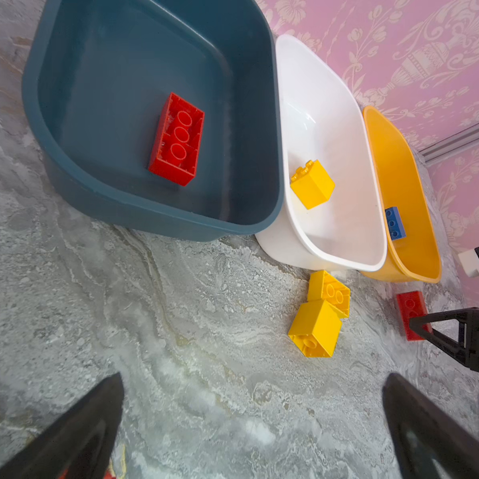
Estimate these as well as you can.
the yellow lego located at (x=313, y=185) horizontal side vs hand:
right
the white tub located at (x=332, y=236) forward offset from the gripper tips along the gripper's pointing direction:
25.0 centimetres
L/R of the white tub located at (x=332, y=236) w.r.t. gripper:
right
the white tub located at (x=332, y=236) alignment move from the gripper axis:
right by 10.7 centimetres; down by 7.2 centimetres
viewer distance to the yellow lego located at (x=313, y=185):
30.9 centimetres
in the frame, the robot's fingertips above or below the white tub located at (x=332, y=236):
below
